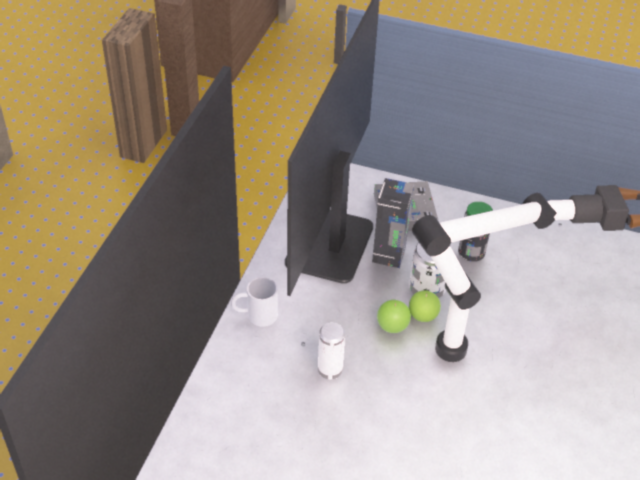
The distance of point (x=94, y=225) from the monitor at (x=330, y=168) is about 5 feet.
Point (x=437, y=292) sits 7 feet from the camera.
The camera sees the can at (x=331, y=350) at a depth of 7 feet.
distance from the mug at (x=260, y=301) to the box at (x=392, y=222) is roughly 1 foot
